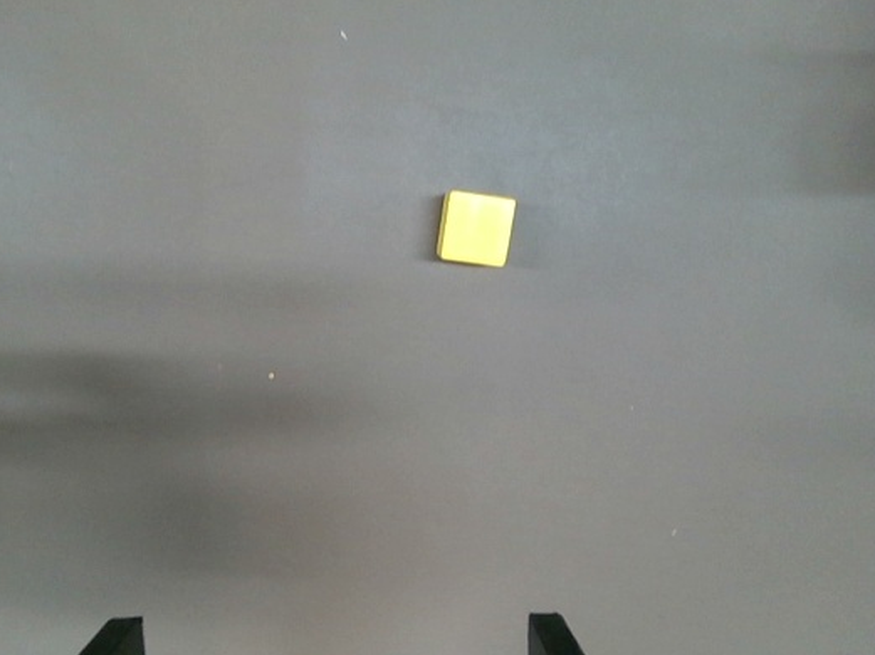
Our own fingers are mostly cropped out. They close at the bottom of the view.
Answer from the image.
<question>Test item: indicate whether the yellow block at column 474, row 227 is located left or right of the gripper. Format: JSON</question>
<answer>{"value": "right"}</answer>
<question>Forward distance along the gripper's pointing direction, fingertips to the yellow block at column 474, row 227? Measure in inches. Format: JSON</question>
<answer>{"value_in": 13.2}</answer>
